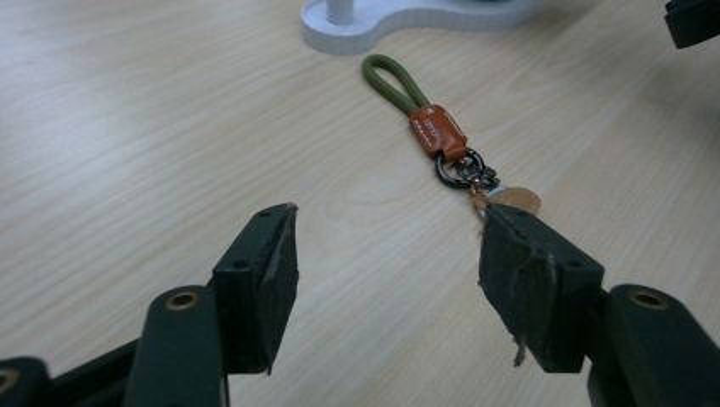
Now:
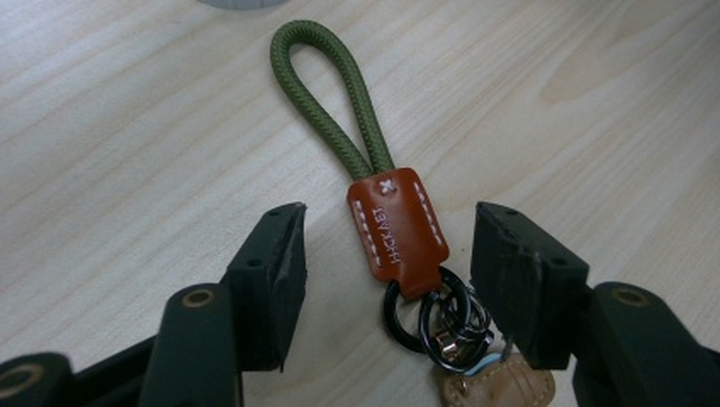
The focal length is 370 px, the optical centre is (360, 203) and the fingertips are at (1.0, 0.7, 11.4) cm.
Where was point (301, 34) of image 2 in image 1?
[378, 61]
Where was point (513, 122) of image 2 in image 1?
[495, 99]
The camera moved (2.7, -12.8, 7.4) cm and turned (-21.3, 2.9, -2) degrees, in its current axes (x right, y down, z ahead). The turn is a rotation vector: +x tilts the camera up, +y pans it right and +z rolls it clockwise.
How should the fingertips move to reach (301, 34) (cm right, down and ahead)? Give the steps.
Same point in image 1: (378, 61)
Lens distortion: small
Without the rotation = (378, 61) rotated by (21.3, -2.9, 2) degrees = (370, -132)
Shift in y = -132 - 34 = -166 px
Pixels from centre = -132 - 203 = -335 px
Depth = (focal length × move down - pixels from centre × move ahead) / shift = (370 × (-12.8) - (-335) × 7.4) / (-166) = (-4736 - (-2479)) / (-166) = -2257 / (-166) = 13.6 cm
Right of the camera = (x - centre x) × depth / focal length = (301 - 360) × 13.6 / 370 = -2.2 cm
Down from the camera = (y - centre y) × depth / focal length = (34 - 203) × 13.6 / 370 = -6.2 cm
From the fingertips = (right, down, depth) - fingertips = (-2.2, -6.2, 13.6) - (1.0, 0.7, 11.4) = (-3.2, -6.9, 2.2) cm
Between the fingers? no
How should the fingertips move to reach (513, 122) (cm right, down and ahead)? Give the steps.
Same point in image 1: (495, 99)
Lens distortion: small
Without the rotation = (495, 99) rotated by (21.3, -2.9, 2) degrees = (505, -66)
Shift in y = -66 - 122 = -188 px
Pixels from centre = -66 - 203 = -269 px
Depth = (focal length × move down - pixels from centre × move ahead) / shift = (370 × (-12.8) - (-269) × 7.4) / (-188) = (-4736 - (-1990.6)) / (-188) = -2745.4 / (-188) = 14.6 cm
Right of the camera = (x - centre x) × depth / focal length = (513 - 360) × 14.6 / 370 = 6.0 cm
Down from the camera = (y - centre y) × depth / focal length = (122 - 203) × 14.6 / 370 = -3.2 cm
From the fingertips = (right, down, depth) - fingertips = (6.0, -3.2, 14.6) - (1.0, 0.7, 11.4) = (5.0, -3.9, 3.2) cm
Between the fingers? no
